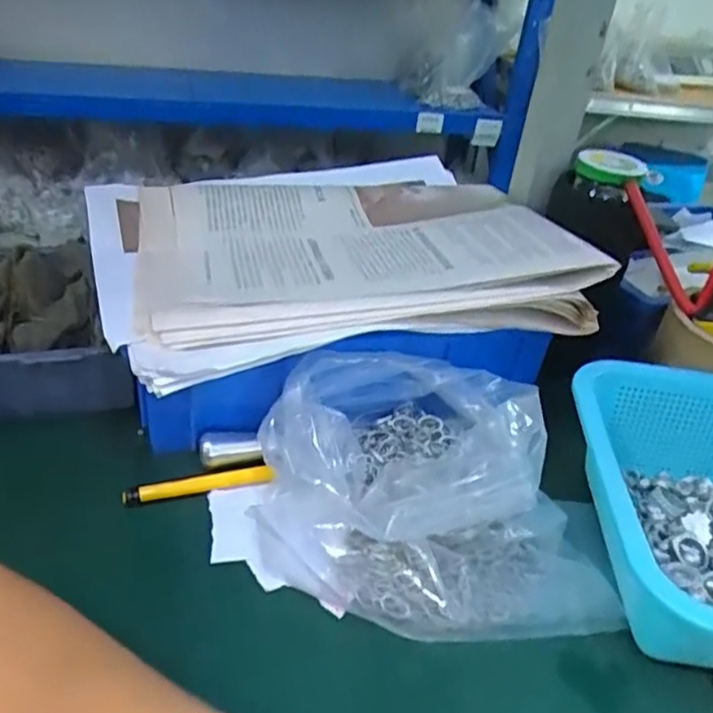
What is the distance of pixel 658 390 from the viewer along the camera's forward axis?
16.04 inches

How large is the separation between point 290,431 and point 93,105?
2.491 metres

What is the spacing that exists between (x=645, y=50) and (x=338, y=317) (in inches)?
59.83

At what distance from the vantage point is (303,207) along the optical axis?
18.30 inches

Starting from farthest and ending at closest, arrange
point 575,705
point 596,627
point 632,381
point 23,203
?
point 23,203 > point 632,381 > point 596,627 > point 575,705

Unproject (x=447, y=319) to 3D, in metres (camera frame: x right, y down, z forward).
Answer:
(0.053, -0.022, 0.378)

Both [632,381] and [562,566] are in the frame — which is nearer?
[562,566]

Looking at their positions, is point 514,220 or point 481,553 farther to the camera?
point 514,220

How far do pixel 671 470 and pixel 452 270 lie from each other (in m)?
0.199

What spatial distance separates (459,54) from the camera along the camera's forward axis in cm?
155.0

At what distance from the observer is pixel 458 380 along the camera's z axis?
40.3 cm

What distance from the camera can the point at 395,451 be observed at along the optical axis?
383 millimetres

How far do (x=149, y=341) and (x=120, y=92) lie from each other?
226.7 centimetres

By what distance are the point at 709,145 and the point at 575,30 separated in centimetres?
198.1

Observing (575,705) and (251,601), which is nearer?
(575,705)

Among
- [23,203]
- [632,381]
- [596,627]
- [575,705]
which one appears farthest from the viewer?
[23,203]

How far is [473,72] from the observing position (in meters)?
1.584

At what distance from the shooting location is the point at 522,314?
0.393 meters

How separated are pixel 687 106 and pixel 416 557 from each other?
164.8 centimetres

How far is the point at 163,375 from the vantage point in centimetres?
32.1

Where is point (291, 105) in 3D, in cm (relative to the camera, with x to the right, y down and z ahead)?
(-20.5, -79.5, 204.9)

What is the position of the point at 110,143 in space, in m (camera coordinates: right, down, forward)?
(-0.910, -0.787, 2.392)

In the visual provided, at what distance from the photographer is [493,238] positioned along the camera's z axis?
1.397 feet
